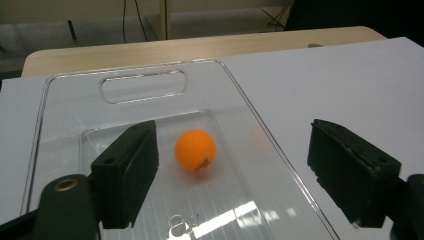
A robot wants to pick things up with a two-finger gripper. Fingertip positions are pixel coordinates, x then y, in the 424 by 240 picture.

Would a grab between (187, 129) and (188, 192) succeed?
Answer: Yes

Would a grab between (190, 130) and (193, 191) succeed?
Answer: Yes

